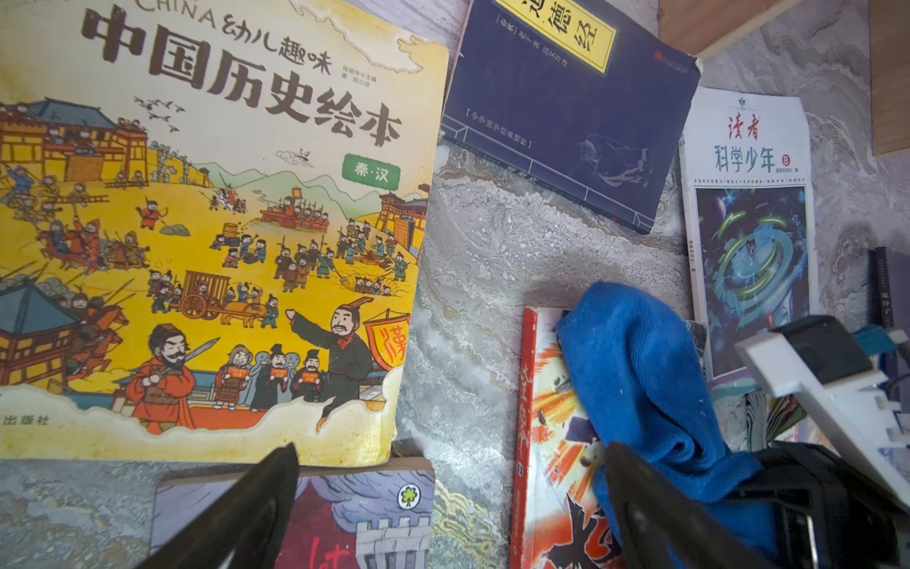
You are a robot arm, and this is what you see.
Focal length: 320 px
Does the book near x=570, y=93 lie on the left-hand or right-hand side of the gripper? right
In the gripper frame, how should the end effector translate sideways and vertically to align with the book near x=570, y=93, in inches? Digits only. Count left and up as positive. -3.2, +3.8
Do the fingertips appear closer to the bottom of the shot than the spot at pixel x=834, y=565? no
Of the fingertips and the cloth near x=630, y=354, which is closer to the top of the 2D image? the cloth near x=630, y=354
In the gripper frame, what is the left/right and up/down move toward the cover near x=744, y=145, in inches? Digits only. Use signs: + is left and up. -11.0, +2.3
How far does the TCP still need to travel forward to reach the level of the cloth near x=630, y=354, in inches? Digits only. 4.0
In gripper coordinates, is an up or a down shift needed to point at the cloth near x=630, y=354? down
